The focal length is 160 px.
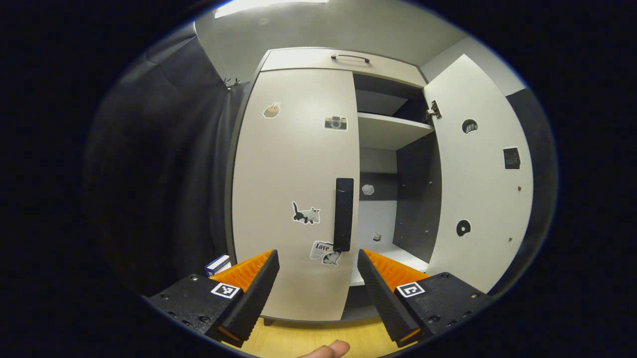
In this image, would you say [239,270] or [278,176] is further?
[278,176]

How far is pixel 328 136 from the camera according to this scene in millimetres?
300

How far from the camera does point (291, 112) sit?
0.304 meters

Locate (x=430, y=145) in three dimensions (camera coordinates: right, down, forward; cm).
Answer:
(33.2, -12.0, 37.6)

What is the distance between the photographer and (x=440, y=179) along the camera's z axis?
339 mm

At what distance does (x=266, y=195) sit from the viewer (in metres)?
0.287

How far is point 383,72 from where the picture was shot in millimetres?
323

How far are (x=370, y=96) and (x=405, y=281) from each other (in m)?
0.563

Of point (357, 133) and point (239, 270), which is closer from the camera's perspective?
point (239, 270)

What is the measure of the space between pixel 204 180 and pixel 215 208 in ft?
0.577

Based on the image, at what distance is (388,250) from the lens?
1.656 ft

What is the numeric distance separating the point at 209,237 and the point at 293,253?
68.0cm

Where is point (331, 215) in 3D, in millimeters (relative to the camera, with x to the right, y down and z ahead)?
(24, 71, 287)

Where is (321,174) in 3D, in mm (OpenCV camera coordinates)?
(6, -14, 293)

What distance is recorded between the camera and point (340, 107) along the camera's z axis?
12.10 inches

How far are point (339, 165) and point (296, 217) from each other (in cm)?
13.4

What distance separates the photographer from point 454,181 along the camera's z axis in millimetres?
279

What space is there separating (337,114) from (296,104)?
9.2 centimetres

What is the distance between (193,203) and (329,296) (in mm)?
729

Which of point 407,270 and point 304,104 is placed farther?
point 304,104

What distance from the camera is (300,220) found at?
28.5cm
